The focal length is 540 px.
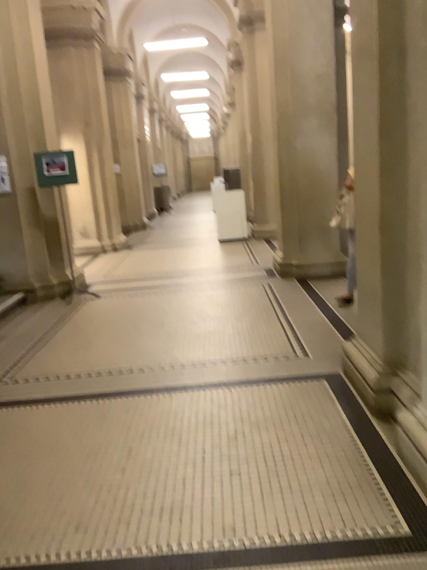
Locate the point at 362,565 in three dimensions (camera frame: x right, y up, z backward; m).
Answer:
(0.54, -1.02, -1.96)

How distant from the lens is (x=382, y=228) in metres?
2.96

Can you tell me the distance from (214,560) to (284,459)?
0.76 m

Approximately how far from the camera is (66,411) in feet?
11.4

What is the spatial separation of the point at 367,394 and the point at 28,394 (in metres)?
2.32

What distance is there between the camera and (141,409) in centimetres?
342

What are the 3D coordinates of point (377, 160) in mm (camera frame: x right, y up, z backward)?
(899, 680, -2936)

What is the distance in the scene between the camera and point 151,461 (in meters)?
2.77

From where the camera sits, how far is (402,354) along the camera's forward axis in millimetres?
2812

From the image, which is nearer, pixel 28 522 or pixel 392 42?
pixel 28 522

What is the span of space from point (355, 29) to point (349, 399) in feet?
7.10

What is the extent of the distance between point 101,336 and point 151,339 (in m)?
0.51

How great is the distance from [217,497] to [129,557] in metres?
0.49

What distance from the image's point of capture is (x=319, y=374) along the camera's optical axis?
147 inches

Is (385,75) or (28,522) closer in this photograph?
(28,522)

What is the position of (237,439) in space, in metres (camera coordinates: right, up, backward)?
(0.13, -0.84, -2.93)

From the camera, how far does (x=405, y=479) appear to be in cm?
245

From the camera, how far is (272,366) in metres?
3.96

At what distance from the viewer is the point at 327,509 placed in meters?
2.27

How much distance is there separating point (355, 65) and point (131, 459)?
100.0 inches
